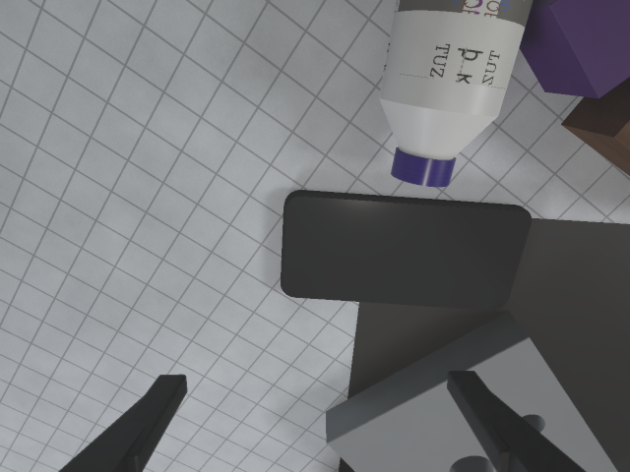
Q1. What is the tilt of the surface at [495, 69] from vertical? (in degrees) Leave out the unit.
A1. 62

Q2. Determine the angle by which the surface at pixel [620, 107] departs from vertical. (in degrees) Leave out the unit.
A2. 0

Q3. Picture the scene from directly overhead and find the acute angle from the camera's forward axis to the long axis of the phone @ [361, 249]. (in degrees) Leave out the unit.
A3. 87

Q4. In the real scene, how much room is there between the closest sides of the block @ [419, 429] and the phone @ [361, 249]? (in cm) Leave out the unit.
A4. 1.1

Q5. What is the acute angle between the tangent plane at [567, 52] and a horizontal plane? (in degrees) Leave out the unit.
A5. 90

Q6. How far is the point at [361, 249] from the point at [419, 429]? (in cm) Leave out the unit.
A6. 13.5

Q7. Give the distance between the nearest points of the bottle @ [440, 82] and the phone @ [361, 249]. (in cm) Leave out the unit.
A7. 1.9

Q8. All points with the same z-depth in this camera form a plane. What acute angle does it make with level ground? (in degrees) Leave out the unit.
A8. 23

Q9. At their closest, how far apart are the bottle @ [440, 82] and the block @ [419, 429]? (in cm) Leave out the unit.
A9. 11.5

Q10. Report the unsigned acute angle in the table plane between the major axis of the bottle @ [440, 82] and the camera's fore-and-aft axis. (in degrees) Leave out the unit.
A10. 6

